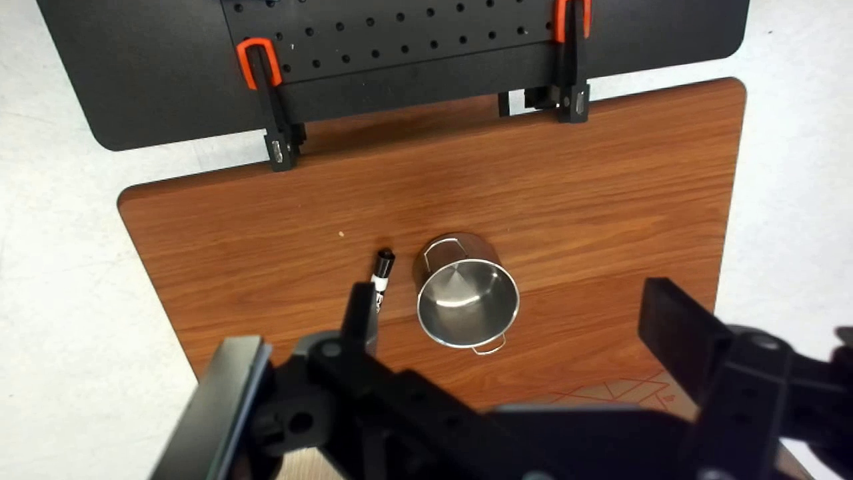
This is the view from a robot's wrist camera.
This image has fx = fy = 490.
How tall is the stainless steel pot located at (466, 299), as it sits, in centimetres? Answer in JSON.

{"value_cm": 6.9}

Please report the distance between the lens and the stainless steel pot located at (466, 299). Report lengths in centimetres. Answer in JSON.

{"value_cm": 51.4}

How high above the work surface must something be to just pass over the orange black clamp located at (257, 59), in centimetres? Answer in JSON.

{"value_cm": 2.0}

